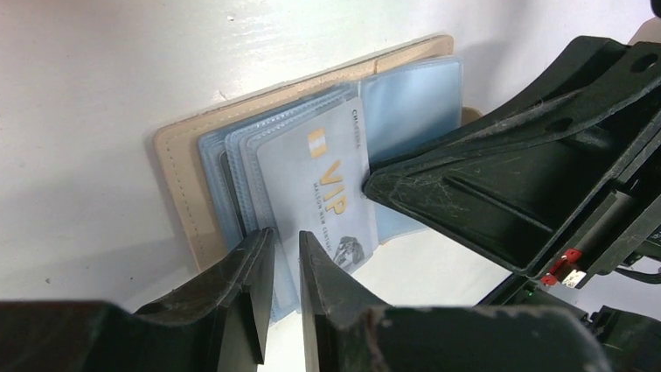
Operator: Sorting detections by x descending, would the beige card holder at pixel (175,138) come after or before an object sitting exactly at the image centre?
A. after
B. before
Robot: A. after
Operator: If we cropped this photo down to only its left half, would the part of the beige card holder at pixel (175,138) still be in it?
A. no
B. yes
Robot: B. yes
